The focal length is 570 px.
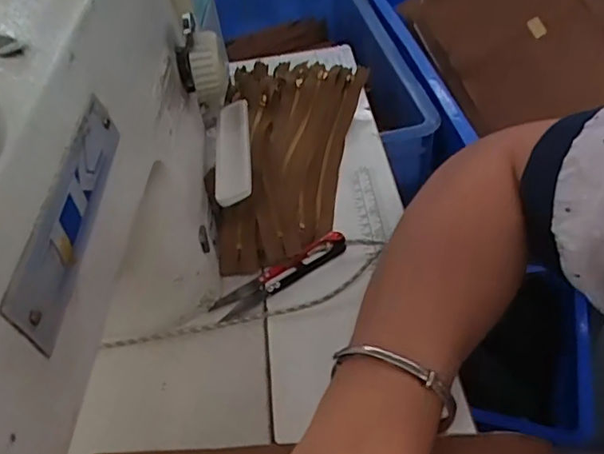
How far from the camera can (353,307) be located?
0.383 metres

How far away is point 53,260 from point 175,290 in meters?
0.191

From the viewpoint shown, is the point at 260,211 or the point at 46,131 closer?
the point at 46,131

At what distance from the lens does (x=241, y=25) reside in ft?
3.188

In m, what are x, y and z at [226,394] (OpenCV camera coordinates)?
(-0.046, 0.102, 0.348)

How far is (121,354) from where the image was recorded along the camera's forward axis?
1.217 feet

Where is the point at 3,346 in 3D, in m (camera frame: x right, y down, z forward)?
(-0.077, 0.031, 0.147)

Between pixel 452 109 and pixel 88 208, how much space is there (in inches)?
21.11

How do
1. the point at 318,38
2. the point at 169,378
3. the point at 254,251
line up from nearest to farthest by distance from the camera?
1. the point at 169,378
2. the point at 254,251
3. the point at 318,38

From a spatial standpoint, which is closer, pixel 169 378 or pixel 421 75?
pixel 169 378

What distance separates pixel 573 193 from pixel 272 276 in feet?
0.657

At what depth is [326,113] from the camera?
0.502m

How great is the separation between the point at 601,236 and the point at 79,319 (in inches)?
9.03

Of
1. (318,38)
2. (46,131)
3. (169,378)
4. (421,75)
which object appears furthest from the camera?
(318,38)

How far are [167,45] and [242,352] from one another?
0.639ft

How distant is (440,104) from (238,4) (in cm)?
43.8

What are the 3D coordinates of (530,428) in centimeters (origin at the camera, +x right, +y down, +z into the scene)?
(28.4, 25.0, 70.9)

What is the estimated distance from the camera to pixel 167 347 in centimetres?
37.1

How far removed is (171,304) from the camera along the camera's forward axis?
0.367 m

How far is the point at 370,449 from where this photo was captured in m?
0.242

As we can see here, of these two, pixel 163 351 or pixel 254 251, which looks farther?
pixel 254 251

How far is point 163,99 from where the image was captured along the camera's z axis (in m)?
0.315

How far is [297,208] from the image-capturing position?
1.411 feet
